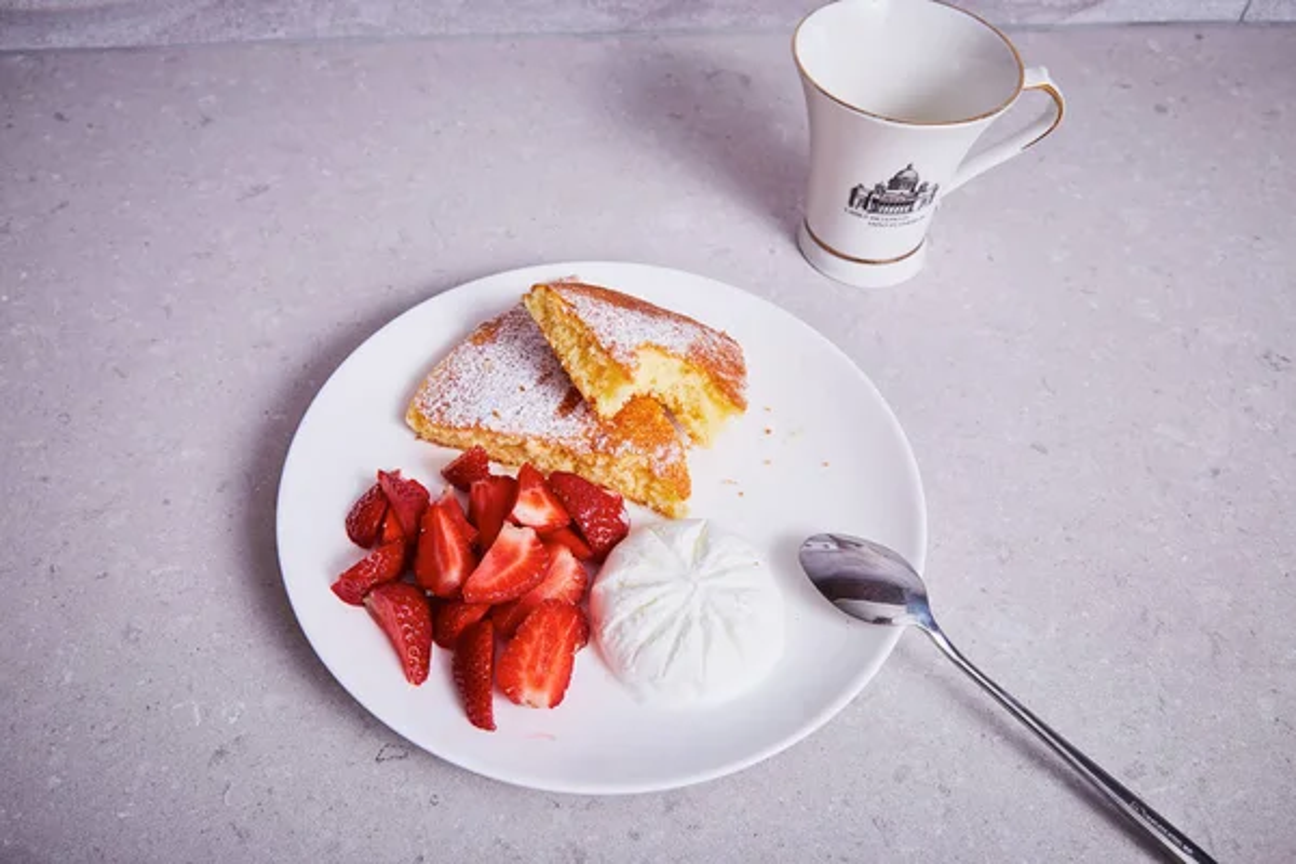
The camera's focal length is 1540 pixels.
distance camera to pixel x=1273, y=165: 79.7 cm
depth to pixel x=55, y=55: 80.9 cm
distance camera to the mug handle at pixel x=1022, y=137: 67.9 cm
